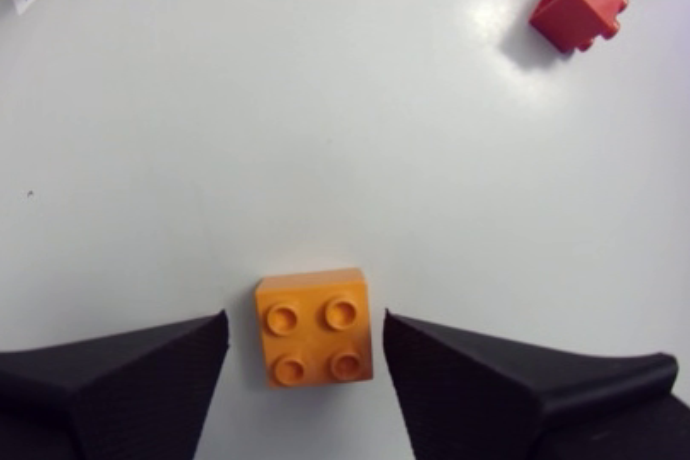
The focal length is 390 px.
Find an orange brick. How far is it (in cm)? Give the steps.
Location: (316, 327)
Edge pixels: (259, 334), (368, 323)
Apparent size = sqrt((368 - 259)^2 + (334 - 323)^2) = 110 px
Actual size ≈ 2.9 cm
Depth = focal length * actual size / apparent size = 390 * 2.9 / 110 = 10.3 cm
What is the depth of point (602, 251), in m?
0.12
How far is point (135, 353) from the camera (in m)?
0.06
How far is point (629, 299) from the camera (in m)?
0.12
